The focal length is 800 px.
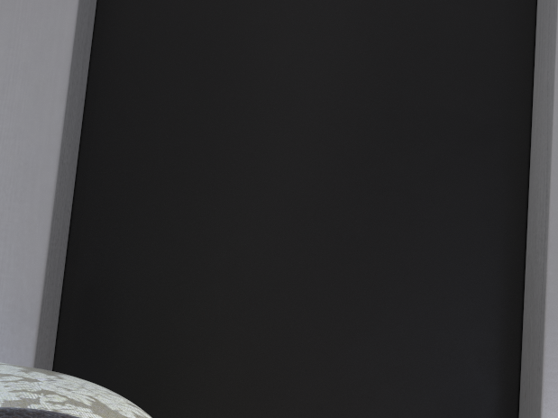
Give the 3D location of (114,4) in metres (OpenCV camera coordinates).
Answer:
(-0.35, -0.44, 1.69)

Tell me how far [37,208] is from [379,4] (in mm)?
818

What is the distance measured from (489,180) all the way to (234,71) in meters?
0.58

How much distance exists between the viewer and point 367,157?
5.43 ft

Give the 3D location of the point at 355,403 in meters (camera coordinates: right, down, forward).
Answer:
(0.15, 0.39, 1.61)

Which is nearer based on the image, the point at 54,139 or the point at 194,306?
the point at 54,139

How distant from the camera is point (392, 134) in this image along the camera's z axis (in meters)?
1.66

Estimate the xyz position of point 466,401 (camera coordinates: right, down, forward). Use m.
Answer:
(0.37, 0.38, 1.61)

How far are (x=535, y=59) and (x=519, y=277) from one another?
0.45 m

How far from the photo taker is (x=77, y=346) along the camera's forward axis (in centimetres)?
162

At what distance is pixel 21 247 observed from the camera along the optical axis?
4.92 ft

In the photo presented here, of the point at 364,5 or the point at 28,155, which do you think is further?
the point at 364,5

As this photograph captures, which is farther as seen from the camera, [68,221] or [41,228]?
[68,221]

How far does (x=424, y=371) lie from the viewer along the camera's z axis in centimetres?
161

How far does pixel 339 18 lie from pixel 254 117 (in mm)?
280

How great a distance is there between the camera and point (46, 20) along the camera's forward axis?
5.05 ft

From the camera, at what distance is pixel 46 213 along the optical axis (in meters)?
1.50

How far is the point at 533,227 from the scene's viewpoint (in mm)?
1596

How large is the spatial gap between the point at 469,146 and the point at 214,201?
1.77ft

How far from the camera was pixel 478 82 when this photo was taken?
1.67m

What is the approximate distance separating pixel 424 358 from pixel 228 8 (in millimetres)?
833
